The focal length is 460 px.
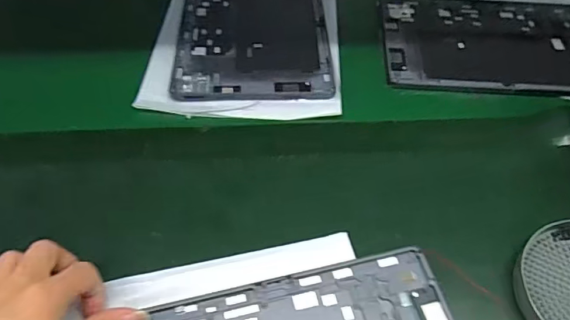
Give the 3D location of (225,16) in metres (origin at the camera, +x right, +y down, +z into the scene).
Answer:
(-0.070, -0.171, 0.569)

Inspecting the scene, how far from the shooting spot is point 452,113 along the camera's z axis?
45.8cm

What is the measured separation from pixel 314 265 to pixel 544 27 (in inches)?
17.29

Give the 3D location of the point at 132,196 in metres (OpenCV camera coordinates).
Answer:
(-0.128, 0.031, 0.392)

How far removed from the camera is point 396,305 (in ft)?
1.059

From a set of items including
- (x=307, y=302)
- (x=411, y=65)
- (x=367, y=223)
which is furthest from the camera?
(x=411, y=65)

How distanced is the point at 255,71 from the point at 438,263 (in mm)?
275

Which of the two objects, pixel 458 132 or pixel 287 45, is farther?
pixel 287 45

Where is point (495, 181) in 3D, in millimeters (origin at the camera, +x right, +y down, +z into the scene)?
(190, 20, 404)

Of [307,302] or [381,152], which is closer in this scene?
[307,302]

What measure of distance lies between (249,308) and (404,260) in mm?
123

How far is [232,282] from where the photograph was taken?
1.097 feet

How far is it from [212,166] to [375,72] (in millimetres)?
211

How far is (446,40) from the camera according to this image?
0.539m

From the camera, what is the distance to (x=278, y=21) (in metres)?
0.562

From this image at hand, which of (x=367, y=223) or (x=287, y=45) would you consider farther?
(x=287, y=45)

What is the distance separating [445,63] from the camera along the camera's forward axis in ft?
1.667

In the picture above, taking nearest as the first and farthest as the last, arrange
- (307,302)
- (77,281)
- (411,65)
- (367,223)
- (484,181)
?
1. (77,281)
2. (307,302)
3. (367,223)
4. (484,181)
5. (411,65)

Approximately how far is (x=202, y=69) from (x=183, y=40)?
57 millimetres

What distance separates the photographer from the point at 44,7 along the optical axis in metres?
1.625

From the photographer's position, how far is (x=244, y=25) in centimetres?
55.6

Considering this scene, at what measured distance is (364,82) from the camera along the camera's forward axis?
0.489 meters

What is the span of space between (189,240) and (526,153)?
0.315 meters
